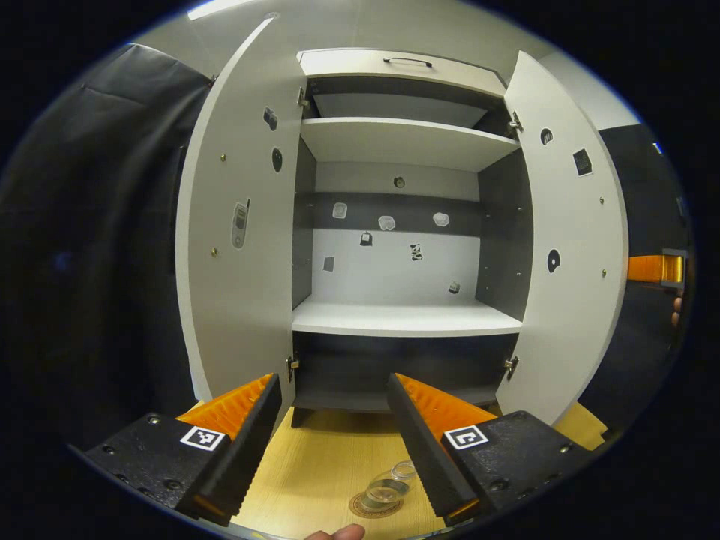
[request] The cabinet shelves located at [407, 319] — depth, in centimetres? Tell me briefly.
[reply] The cabinet shelves located at [407, 319] sits 48cm from the camera.
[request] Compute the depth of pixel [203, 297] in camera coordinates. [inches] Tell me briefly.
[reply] From the lens, pixel [203, 297] is about 6in away.
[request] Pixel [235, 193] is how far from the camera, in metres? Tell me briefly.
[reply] Looking through the camera, pixel [235, 193] is about 0.20m away.
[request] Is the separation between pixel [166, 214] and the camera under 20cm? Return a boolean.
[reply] False
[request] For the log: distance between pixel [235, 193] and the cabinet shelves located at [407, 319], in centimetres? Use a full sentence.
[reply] The distance of pixel [235, 193] from the cabinet shelves located at [407, 319] is about 41cm.
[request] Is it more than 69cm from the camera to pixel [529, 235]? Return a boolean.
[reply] False
